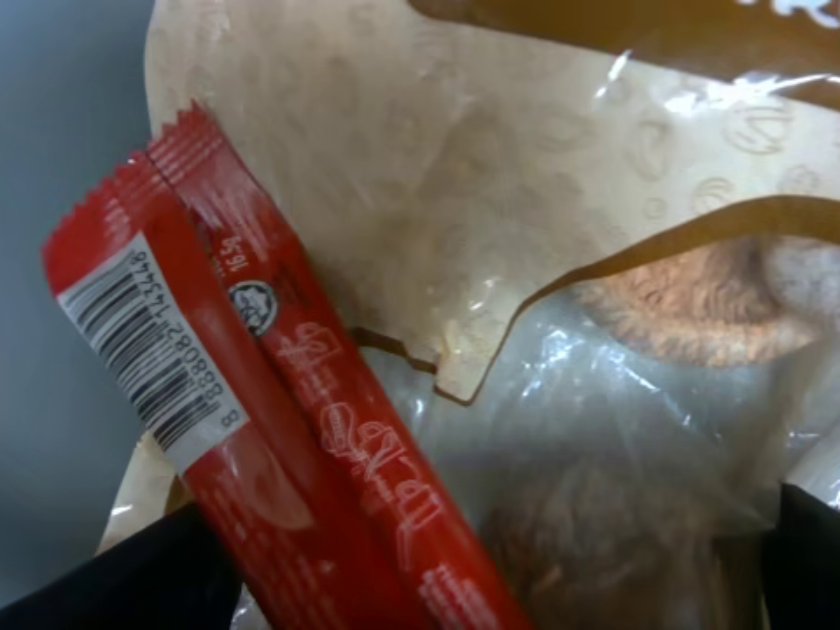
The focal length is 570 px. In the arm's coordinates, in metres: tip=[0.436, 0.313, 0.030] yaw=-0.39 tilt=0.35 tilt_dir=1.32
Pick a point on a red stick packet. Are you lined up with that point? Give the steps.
Red stick packet: pixel (128, 268)
Where the gripper would land: (491, 517)
Gap right in the image: about -0.044 m
Gap up in the image: about 0.041 m
Image right, in the arm's axes = (cos(yaw), sin(yaw)) = (cos(-0.39), sin(-0.39)) = (0.925, -0.380)
Image up, in the arm's axes = (-sin(yaw), cos(yaw)) = (0.380, 0.925)
Move = gap right * image right + gap up * image up = -0.044 * (0.925, -0.380) + 0.041 * (0.380, 0.925) = (-0.025, 0.055) m
New position = tip + move = (0.436, 0.313) + (-0.025, 0.055) = (0.411, 0.368) m
Distance to move = sqrt((-0.025)^2 + 0.055^2) = 0.060 m
Lined up (within 0.02 m)? 0.060 >= 0.02, so no
